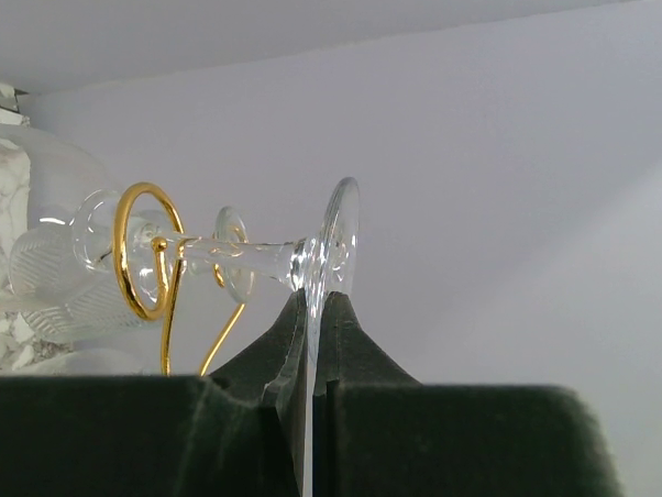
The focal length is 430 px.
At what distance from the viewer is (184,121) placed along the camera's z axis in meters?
0.613

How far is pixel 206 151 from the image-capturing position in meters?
0.615

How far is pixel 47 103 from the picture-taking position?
0.620 m

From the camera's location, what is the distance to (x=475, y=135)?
0.590m

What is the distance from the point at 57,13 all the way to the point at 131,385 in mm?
520

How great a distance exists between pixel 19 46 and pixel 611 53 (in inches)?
28.75

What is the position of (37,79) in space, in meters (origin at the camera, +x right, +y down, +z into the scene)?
(-0.387, -0.223, 0.571)

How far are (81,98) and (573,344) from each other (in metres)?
0.786

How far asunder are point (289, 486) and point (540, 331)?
24.45 inches

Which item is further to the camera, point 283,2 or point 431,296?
point 431,296

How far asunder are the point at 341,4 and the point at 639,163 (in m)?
0.451

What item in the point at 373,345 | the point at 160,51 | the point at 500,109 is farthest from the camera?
the point at 500,109

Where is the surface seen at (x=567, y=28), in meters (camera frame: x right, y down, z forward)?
(0.321, -0.299, 0.570)

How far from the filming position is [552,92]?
577 millimetres

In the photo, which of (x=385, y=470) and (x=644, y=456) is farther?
(x=644, y=456)

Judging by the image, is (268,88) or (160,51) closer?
(160,51)

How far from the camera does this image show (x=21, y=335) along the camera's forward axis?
0.524 meters

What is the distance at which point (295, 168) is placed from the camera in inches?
24.06

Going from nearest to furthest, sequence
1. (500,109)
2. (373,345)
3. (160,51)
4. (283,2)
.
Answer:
(373,345), (283,2), (160,51), (500,109)

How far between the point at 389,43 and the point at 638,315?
516 millimetres

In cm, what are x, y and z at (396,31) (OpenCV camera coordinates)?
(8.8, -29.1, 57.2)

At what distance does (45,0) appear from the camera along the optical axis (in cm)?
39.8

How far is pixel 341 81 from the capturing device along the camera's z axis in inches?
23.52
